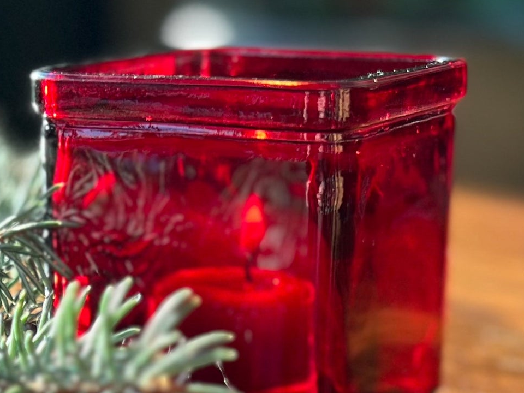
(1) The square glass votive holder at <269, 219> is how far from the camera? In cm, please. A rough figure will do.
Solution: 32
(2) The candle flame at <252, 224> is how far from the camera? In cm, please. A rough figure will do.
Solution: 32
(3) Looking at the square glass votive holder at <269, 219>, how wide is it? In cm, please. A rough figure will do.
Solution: 7
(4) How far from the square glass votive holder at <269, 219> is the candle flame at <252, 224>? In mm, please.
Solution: 4
